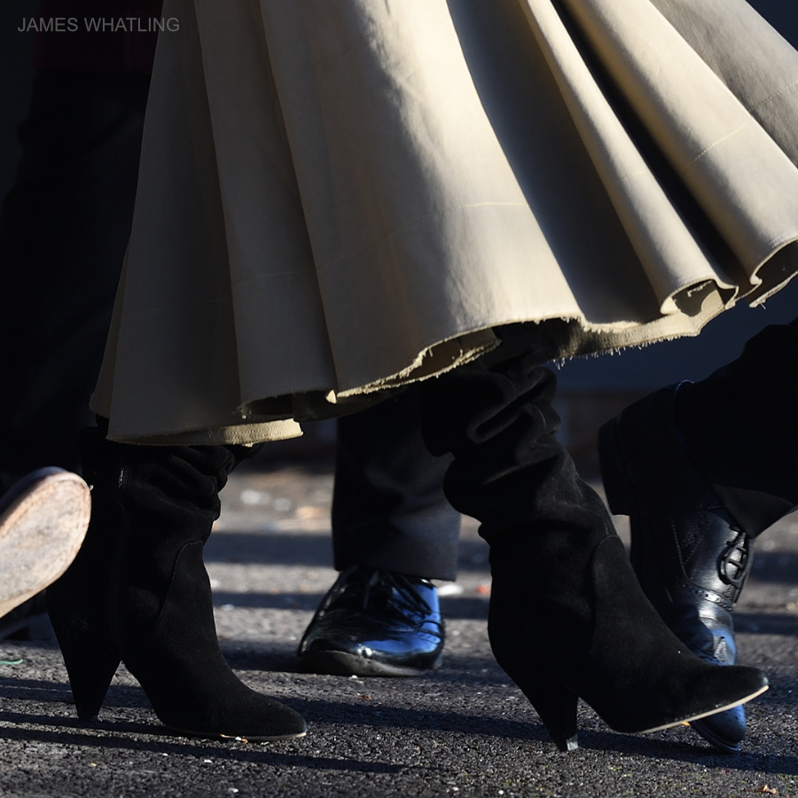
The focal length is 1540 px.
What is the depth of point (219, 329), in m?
1.234
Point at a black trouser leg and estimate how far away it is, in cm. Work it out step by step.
Position in the image: (393, 494)
Opposite edges: (375, 407), (410, 575)
Size in the image = √((410 - 375)² + (575 - 407)²) = 172 px
Real size ≈ 19.0 cm
Distance = focal length · real size / size in the image = 1540 · 19.0 / 172 = 170.1 cm
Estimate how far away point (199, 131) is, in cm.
125.2
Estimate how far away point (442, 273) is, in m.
1.096
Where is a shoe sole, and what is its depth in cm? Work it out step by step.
Position in the image: (356, 665)
Opposite edges: (300, 661), (436, 668)
Size in the image = √((436 - 300)² + (668 - 661)²) = 136 px
Real size ≈ 13.9 cm
Distance = focal length · real size / size in the image = 1540 · 13.9 / 136 = 157.4 cm
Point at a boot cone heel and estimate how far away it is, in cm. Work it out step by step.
Position in the image: (84, 659)
Opposite edges: (59, 588), (98, 714)
Size in the image = √((98 - 59)² + (714 - 588)²) = 132 px
Real size ≈ 11.0 cm
Distance = focal length · real size / size in the image = 1540 · 11.0 / 132 = 128.3 cm
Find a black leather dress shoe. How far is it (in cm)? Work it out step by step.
Position in the image: (678, 540)
Opposite edges: (633, 404), (737, 750)
Size in the image = √((737 - 633)² + (750 - 404)²) = 361 px
Real size ≈ 32.3 cm
Distance = focal length · real size / size in the image = 1540 · 32.3 / 361 = 137.8 cm
